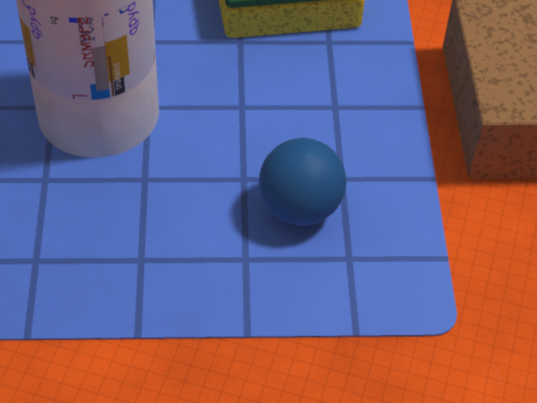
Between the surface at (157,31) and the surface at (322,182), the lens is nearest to the surface at (322,182).
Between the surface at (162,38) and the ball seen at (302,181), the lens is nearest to the ball seen at (302,181).
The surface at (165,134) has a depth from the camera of five hundred sixty-eight millimetres.
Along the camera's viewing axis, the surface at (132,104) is five hundred forty millimetres out.
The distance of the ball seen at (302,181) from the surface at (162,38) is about one hundred forty-eight millimetres.
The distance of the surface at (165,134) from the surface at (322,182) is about ninety-eight millimetres.
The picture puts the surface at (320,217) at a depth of five hundred nineteen millimetres.
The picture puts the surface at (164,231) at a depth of five hundred thirty-one millimetres.
